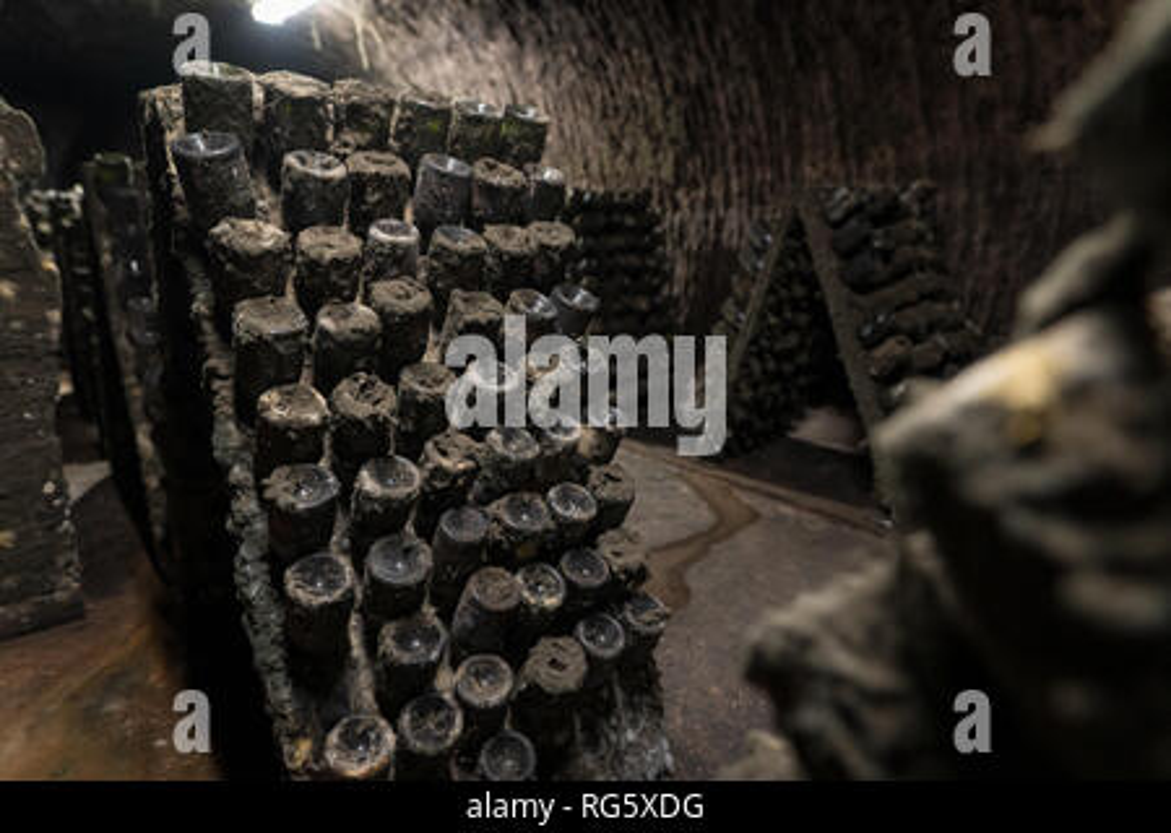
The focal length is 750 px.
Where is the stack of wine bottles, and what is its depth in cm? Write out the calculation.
Pixel: (365, 436)
Opposite edges: (277, 76), (516, 774)
Apparent size = √((516 - 277)² + (774 - 76)²) = 738 px
Actual size ≈ 86.2 cm
Distance = focal length × actual size / apparent size = 750 × 86.2 / 738 = 87.6 cm
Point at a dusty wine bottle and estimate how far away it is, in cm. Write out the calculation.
Pixel: (266, 350)
Opposite edges: (245, 423), (279, 298)
Apparent size = √((279 - 245)² + (423 - 298)²) = 130 px
Actual size ≈ 14.7 cm
Distance = focal length × actual size / apparent size = 750 × 14.7 / 130 = 84.8 cm
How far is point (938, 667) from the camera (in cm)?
46.7
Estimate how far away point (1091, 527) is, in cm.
37.8
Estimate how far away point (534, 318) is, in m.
1.00
